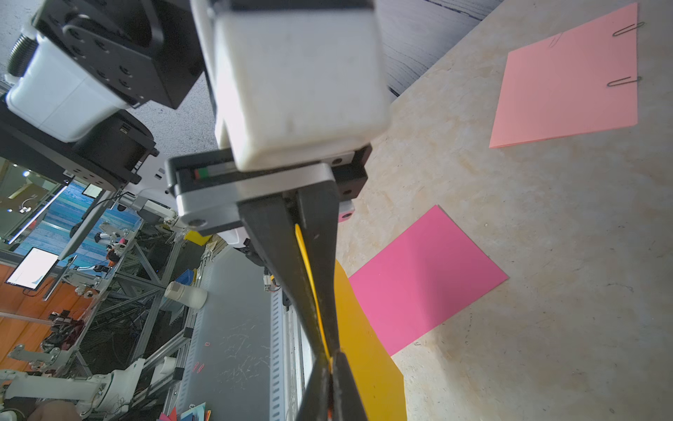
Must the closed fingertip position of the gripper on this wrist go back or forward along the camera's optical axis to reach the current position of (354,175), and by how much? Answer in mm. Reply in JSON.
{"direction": "forward", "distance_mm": 28}

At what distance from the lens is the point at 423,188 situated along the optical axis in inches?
16.58

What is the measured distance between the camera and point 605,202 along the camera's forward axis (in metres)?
0.26

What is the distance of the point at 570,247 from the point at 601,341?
0.289 ft

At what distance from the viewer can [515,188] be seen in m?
0.32

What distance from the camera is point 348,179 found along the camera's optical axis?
12.3 cm

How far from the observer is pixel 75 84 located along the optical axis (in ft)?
0.62

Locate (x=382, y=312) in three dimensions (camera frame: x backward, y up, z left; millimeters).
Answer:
(-368, -128, -78)

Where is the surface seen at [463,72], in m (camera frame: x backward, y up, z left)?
(-0.487, 0.291, -0.271)

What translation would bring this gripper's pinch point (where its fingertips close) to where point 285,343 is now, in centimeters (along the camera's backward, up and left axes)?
(-36.7, -16.7, 9.2)

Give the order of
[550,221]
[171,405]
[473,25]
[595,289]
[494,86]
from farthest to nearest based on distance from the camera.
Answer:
[171,405]
[473,25]
[494,86]
[550,221]
[595,289]

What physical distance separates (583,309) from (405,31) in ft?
1.91

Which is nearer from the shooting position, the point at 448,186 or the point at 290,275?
the point at 290,275

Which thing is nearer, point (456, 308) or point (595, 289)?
point (595, 289)

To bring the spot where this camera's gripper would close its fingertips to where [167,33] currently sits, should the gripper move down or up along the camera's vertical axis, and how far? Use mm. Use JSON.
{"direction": "up", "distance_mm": 143}

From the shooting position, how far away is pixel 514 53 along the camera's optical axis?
42.6 cm

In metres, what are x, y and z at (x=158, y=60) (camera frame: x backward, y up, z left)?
(-0.125, 0.081, 0.092)

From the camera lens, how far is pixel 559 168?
0.30m

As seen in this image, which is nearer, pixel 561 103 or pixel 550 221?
pixel 550 221

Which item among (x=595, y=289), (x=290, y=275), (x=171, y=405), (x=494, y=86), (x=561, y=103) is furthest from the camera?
(x=171, y=405)

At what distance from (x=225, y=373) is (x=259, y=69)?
65.7cm

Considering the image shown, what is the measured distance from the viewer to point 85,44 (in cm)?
12.9

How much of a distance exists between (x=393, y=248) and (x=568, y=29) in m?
0.43

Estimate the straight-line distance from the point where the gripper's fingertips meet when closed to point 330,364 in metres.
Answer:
0.009

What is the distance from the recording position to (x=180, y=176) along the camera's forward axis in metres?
0.09

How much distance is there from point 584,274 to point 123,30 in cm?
41.1

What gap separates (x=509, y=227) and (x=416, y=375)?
0.21 meters
